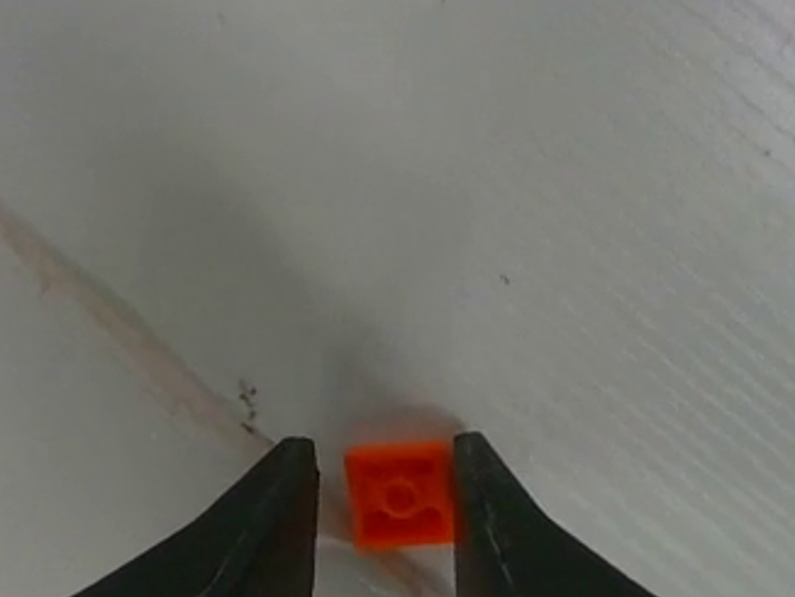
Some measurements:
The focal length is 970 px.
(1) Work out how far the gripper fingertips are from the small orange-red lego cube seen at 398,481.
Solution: 0.5 cm.
